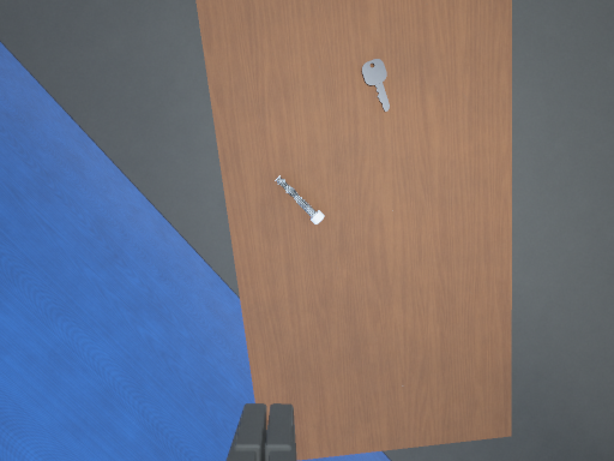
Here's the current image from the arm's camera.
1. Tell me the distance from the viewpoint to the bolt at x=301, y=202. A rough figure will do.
~34 cm.
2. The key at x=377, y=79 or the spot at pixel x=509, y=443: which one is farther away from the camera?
The spot at pixel x=509, y=443.
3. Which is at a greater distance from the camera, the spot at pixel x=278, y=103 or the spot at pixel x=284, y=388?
The spot at pixel x=284, y=388.
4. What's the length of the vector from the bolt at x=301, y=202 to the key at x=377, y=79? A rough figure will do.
~13 cm.
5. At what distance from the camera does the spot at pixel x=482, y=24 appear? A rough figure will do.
~32 cm.
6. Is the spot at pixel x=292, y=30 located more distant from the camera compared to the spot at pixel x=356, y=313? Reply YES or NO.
NO.
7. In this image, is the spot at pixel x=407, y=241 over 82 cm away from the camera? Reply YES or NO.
NO.
